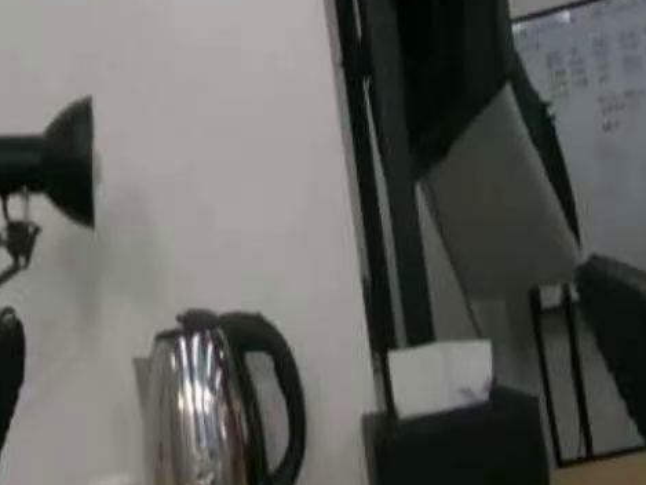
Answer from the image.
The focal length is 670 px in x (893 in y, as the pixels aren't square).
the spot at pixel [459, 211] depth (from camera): 218 centimeters
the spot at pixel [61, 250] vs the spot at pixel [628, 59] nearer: The spot at pixel [61, 250]
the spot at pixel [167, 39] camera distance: 95 centimeters
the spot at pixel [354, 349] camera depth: 93 centimeters
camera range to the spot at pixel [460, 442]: 82 centimeters
